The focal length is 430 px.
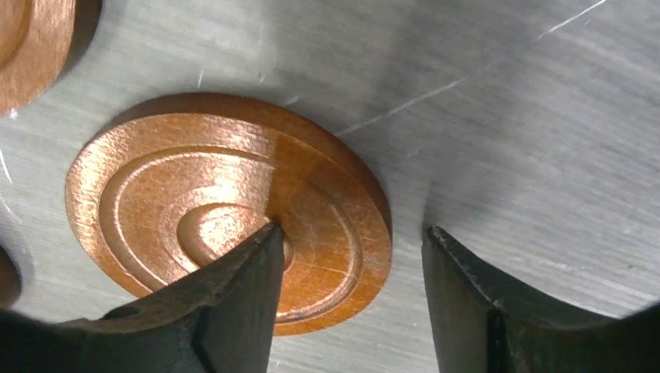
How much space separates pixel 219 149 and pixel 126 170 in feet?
0.103

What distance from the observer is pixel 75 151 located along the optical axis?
0.468ft

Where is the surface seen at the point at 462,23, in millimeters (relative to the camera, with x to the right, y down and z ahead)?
(32, -39, 100)

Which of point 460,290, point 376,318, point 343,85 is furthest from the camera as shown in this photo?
point 376,318

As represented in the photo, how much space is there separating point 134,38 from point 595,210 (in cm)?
14.6

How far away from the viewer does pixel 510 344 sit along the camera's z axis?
0.209ft

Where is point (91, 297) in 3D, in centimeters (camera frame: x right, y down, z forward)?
(-10.7, 5.0, 20.0)

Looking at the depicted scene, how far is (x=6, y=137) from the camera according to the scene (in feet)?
0.467

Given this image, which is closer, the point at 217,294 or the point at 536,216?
the point at 217,294

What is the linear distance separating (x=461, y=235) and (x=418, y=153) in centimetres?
3.9

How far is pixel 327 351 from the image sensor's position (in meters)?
0.210

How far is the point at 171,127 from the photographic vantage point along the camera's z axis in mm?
122

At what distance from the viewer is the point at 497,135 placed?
119 millimetres

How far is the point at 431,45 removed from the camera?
4.12 inches

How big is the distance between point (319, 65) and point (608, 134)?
0.083 metres

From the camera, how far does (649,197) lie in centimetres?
12.7

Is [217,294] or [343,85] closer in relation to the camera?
[217,294]

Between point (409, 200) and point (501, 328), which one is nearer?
point (501, 328)

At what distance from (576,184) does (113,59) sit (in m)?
0.139

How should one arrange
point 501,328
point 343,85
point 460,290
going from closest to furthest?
1. point 501,328
2. point 460,290
3. point 343,85

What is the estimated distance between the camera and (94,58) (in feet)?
0.392

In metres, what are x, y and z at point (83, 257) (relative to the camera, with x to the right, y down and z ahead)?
(-0.100, 0.029, 0.180)

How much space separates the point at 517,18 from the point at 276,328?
0.474 ft
